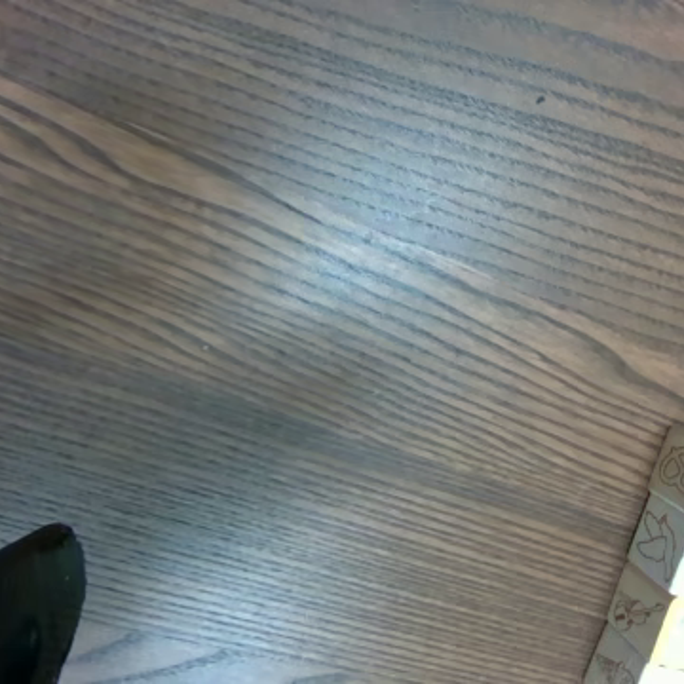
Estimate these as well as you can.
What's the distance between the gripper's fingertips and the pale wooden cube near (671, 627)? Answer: 19.7 cm
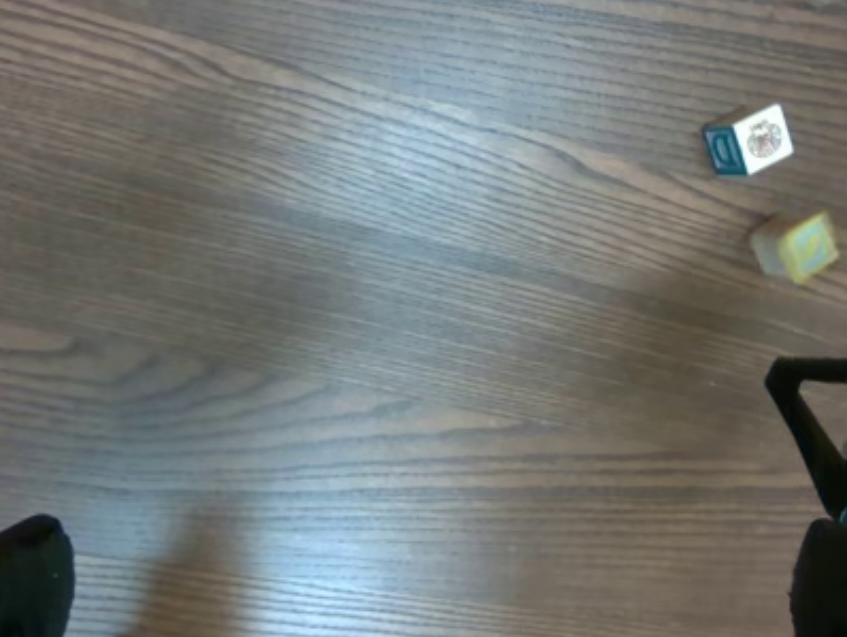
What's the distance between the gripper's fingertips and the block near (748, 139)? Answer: 35.6 cm
